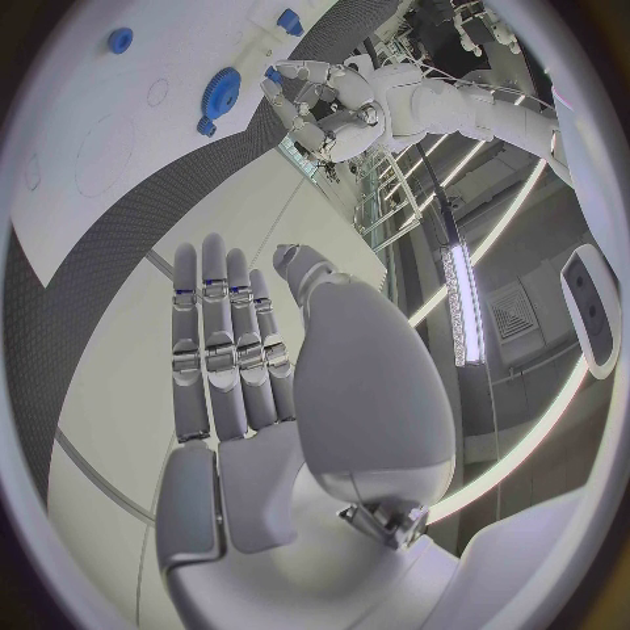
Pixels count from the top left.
I want to know how far the surface at [269, 223] is from the camera. Report lengths in millimeters. Answer in JSON. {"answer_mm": 1006}
Find the depth of the surface at [273, 214]. Report lengths in millimeters. Answer in JSON. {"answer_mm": 1009}
How far from the camera would you say the surface at [436, 259] is (millimeters)? Answer in JSON. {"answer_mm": 2237}
how far is the surface at [273, 214] from the surface at [316, 240] in real life
Report lengths in millimeters. Answer in JSON. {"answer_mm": 316}
Which is nearer in depth, the surface at [316, 240] or the surface at [446, 210]? Answer in JSON. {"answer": "surface at [446, 210]"}
